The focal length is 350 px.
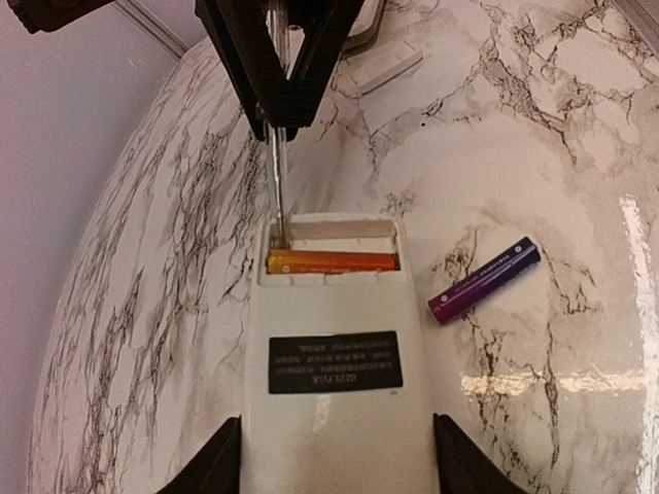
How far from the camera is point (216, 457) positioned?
0.070 metres

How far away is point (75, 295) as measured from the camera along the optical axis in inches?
15.19

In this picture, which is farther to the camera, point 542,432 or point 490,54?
point 490,54

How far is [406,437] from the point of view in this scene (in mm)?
81

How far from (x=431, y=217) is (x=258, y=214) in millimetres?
110

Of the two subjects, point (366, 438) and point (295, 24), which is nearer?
point (366, 438)

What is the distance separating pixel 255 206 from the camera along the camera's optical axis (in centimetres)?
21.6

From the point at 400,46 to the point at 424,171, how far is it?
116 millimetres

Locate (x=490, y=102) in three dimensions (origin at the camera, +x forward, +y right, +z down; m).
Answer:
(0.150, 0.077, -0.075)

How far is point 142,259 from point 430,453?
29.1cm

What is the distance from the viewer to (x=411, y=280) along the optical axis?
11.0 centimetres

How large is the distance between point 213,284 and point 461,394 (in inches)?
6.20

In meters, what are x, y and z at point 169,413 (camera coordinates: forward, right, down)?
(0.182, -0.102, 0.097)

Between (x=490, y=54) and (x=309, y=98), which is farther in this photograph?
(x=490, y=54)

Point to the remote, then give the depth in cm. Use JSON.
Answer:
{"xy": [335, 309], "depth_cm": 10.3}

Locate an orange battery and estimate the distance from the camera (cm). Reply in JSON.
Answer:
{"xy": [332, 261], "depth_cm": 11.5}

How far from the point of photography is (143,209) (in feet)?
1.108

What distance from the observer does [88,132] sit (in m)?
0.518

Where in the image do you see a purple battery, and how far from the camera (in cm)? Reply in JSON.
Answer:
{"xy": [484, 279], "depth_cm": 11.1}

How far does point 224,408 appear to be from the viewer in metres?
0.161
